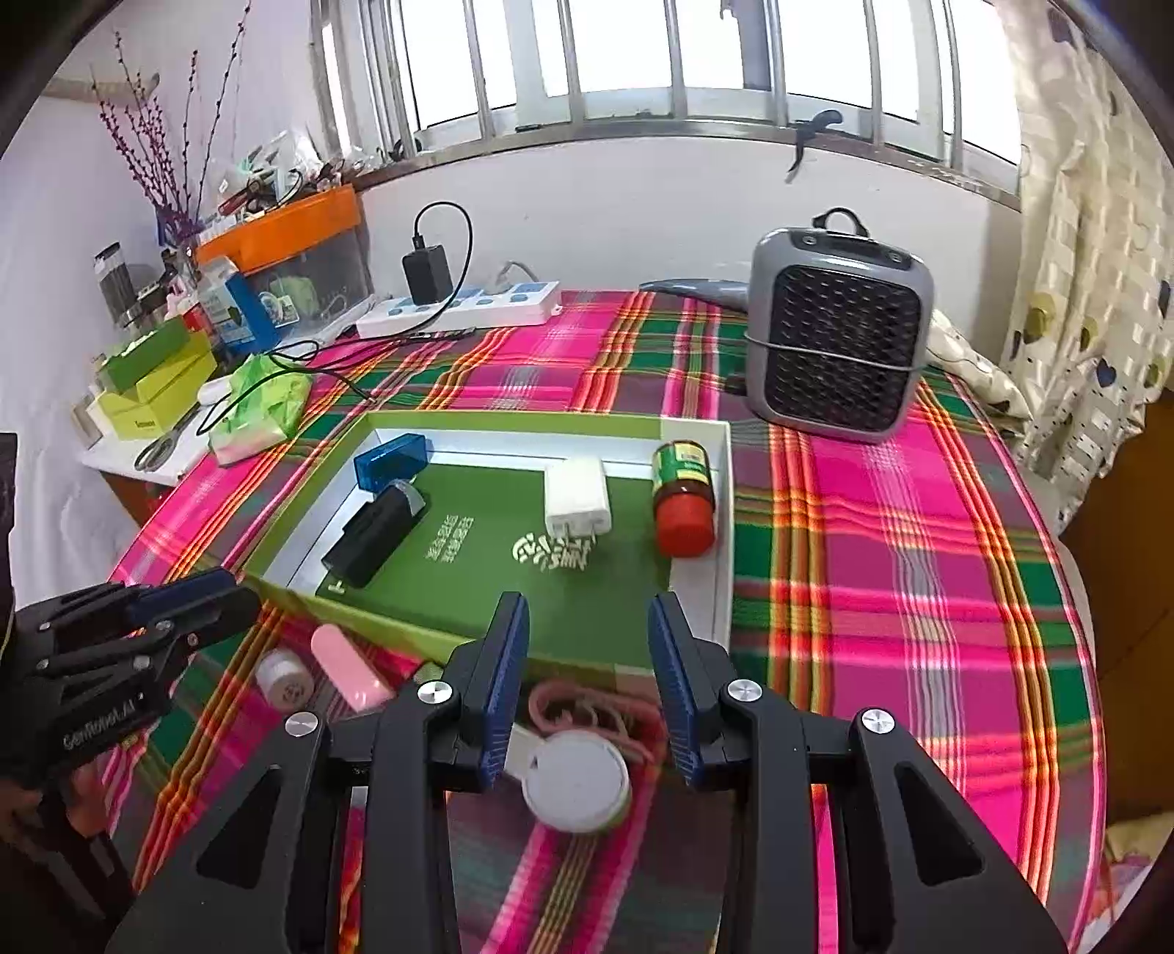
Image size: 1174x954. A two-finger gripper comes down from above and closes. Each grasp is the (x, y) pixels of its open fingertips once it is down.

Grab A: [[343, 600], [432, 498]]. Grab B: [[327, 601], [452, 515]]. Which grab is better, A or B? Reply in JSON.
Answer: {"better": "A", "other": "slips"}

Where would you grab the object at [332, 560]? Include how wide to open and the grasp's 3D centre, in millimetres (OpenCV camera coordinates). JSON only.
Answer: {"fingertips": [[320, 583], [441, 503]], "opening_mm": 86, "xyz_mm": [-115, 28, 236]}

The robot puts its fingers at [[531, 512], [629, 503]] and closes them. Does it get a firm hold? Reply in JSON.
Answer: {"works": true}

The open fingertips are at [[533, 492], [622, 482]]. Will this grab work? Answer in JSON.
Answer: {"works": true}

